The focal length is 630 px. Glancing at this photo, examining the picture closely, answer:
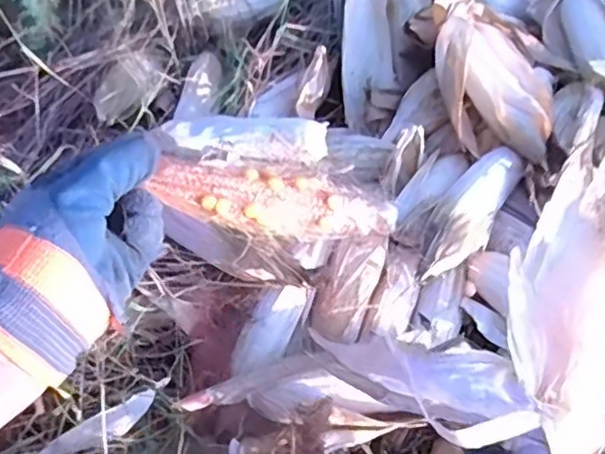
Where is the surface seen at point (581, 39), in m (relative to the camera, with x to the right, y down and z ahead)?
(0.411, -0.277, 0.917)

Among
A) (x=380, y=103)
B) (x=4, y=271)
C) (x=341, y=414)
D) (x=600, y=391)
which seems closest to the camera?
(x=4, y=271)

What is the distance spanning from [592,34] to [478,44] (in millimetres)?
224

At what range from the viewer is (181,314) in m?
0.69

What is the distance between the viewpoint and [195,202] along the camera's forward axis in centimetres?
37.5

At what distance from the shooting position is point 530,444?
349 millimetres

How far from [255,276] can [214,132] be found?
0.21 m

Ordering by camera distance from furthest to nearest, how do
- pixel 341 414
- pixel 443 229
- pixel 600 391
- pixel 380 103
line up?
pixel 380 103
pixel 443 229
pixel 341 414
pixel 600 391

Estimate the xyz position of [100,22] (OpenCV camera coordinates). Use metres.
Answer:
(-0.318, -0.323, 1.010)

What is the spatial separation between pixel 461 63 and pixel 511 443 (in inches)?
21.68

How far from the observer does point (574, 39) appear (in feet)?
3.03

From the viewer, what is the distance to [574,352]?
356mm

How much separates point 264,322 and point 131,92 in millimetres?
377

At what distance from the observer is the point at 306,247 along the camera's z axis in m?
0.72

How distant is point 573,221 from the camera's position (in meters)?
0.35

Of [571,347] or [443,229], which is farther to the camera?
[443,229]

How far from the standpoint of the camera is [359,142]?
826 mm

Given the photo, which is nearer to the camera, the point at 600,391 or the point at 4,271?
the point at 4,271

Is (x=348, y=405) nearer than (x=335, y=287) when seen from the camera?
Yes

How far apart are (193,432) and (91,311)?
0.35 metres

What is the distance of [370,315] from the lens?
2.331 ft

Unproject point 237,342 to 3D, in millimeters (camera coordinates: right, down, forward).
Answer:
(-72, 128, 693)

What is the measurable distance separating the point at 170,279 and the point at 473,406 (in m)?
0.46
